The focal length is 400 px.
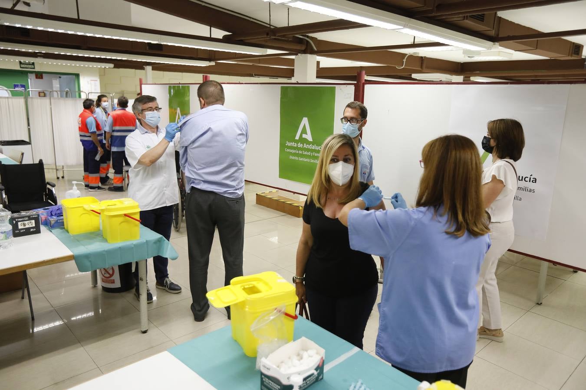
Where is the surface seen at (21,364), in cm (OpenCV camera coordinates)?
(-178, 111, 265)

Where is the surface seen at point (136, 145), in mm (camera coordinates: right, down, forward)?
(-1230, -387, 3174)

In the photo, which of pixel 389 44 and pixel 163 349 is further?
pixel 389 44

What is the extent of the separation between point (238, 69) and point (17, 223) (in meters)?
8.80

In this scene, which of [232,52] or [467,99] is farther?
[232,52]

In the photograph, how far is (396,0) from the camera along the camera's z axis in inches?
130

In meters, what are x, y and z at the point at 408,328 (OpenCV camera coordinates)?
(0.42, 0.49, 1.47)

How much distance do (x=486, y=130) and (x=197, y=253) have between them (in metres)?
2.48

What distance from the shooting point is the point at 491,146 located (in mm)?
2902

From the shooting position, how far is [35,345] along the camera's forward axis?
2859mm

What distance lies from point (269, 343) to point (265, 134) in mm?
3459

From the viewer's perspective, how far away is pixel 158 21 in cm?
647

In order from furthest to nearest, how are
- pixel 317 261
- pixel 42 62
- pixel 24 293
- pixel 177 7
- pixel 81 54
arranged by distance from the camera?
1. pixel 42 62
2. pixel 81 54
3. pixel 177 7
4. pixel 24 293
5. pixel 317 261

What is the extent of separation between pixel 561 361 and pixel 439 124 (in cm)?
200

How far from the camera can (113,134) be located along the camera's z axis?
23.8 feet

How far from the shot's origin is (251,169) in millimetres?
4949

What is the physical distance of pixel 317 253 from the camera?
2.01m

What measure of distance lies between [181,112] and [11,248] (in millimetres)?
4290

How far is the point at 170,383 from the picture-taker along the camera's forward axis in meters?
1.38

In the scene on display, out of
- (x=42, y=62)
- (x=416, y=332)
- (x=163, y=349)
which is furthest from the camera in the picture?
(x=42, y=62)

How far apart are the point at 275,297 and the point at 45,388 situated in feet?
6.36

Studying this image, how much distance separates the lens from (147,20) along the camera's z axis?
6.45 metres

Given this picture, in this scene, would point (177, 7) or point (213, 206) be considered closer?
point (213, 206)
